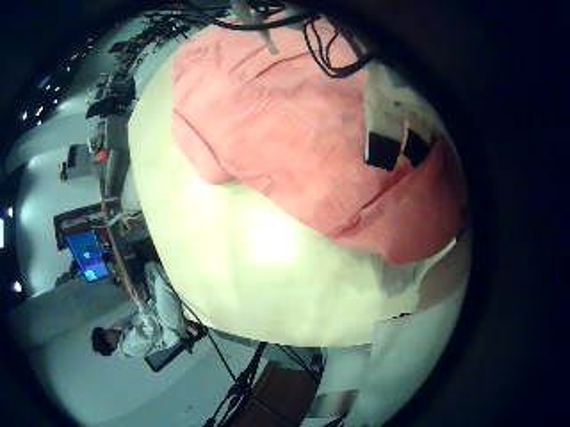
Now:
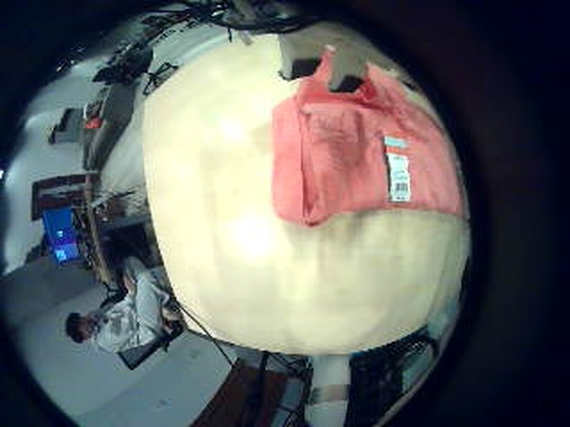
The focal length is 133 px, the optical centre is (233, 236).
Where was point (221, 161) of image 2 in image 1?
[170, 143]
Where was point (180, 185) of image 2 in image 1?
[153, 177]
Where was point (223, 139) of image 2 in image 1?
[169, 127]
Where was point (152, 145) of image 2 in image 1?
[135, 154]
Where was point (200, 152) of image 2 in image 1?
[159, 144]
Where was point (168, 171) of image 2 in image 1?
[145, 170]
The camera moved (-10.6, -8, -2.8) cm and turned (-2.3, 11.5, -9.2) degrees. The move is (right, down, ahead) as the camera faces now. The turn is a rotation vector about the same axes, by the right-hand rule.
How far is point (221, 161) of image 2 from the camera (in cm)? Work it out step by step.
Same point in image 1: (170, 143)
Lens distortion: too large to triangulate
Depth by eye: about 20.0 cm
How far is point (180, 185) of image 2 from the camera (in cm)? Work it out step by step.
Same point in image 1: (153, 177)
Lens distortion: too large to triangulate
Depth by eye: about 25.0 cm
